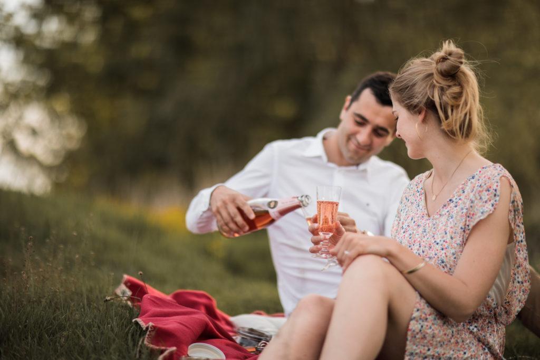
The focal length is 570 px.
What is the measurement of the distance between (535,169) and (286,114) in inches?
228

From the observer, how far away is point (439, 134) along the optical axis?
2652 mm

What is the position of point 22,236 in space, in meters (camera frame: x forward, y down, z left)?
(4.00, 0.40, 1.74)

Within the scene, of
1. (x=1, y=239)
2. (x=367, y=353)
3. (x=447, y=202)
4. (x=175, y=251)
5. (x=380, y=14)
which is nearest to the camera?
(x=367, y=353)

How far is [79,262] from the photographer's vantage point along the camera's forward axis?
3699mm

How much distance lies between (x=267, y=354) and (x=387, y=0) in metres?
10.8

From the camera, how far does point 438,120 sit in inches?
104

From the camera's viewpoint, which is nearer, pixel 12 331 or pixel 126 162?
pixel 12 331

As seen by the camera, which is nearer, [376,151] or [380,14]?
[376,151]

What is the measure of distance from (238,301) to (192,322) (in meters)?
2.55

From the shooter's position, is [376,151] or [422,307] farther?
[376,151]

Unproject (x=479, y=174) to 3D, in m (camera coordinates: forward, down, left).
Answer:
(2.50, -0.02, -0.92)

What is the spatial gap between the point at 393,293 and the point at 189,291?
68.0 inches

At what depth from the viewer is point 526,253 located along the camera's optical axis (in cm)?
257

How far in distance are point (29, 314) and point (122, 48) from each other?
13.0 meters

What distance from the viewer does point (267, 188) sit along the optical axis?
172 inches

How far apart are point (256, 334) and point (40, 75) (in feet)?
41.2

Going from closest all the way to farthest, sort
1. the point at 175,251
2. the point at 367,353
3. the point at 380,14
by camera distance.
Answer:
1. the point at 367,353
2. the point at 175,251
3. the point at 380,14

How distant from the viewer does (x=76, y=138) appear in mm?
15633

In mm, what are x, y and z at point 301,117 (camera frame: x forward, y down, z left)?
(13961, -1522, -771)

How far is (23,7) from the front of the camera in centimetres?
1114

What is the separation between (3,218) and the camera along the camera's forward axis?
20.4ft

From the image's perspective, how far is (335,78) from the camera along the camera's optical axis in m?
12.5
